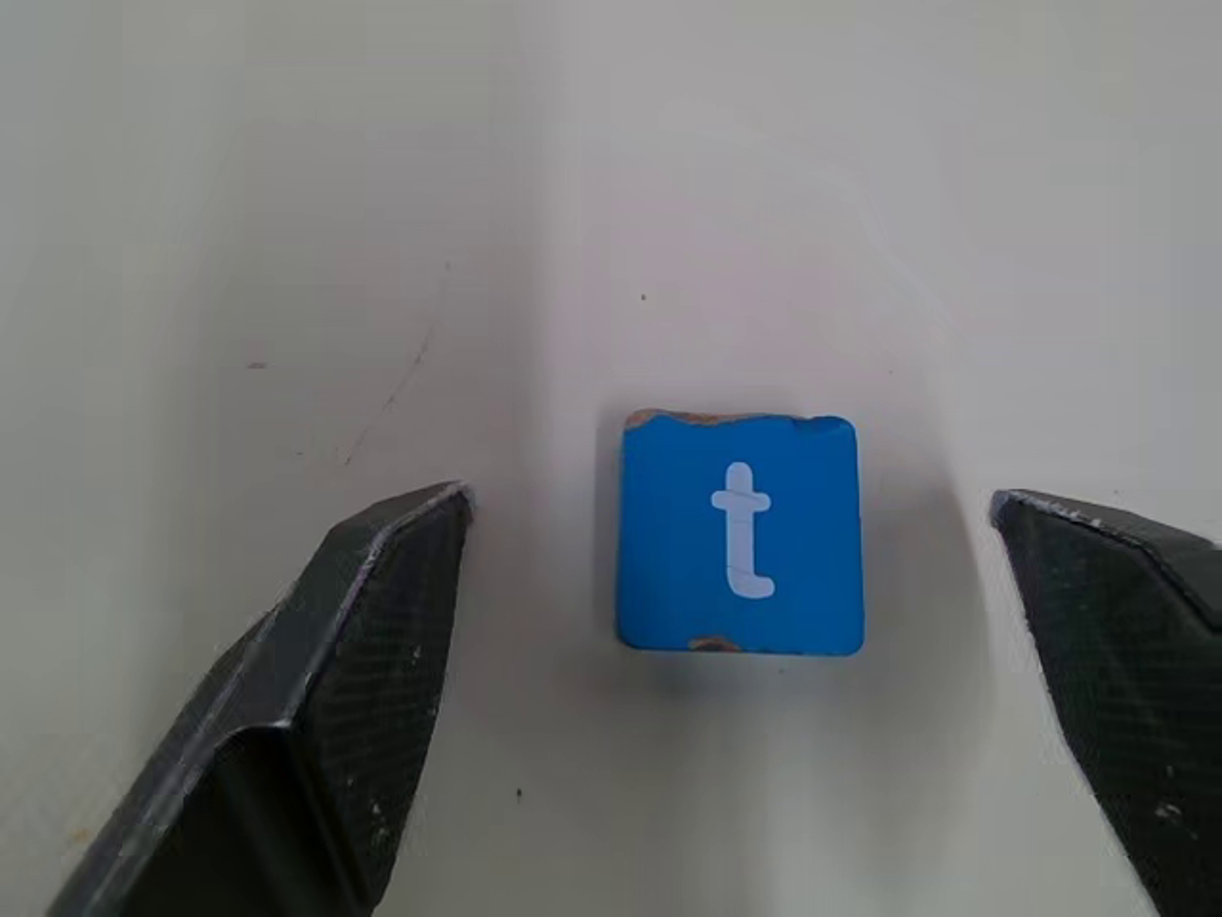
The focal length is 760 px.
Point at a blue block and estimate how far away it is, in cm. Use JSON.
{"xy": [739, 511], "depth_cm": 9.8}
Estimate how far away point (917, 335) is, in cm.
11.6
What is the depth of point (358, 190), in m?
0.117
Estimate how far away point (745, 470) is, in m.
0.100
